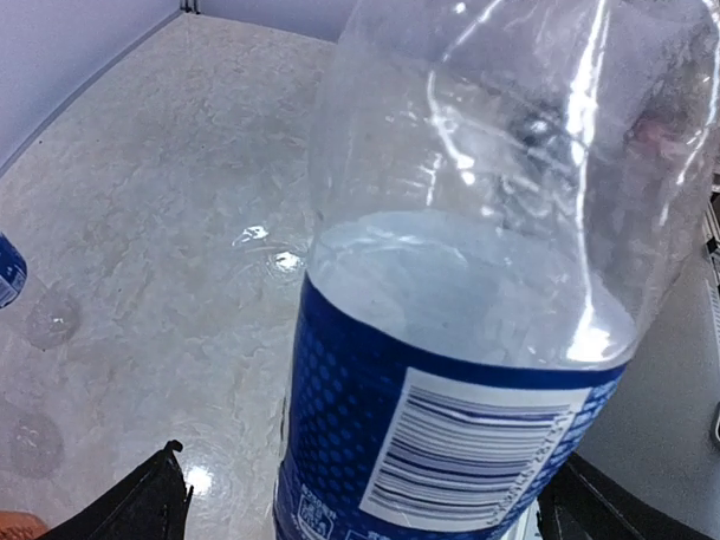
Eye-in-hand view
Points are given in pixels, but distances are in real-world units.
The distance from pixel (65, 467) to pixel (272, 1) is 89.4 centimeters.
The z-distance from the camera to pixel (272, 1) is 75.3 centimeters.
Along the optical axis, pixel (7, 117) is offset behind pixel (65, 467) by 14.7 centimeters.
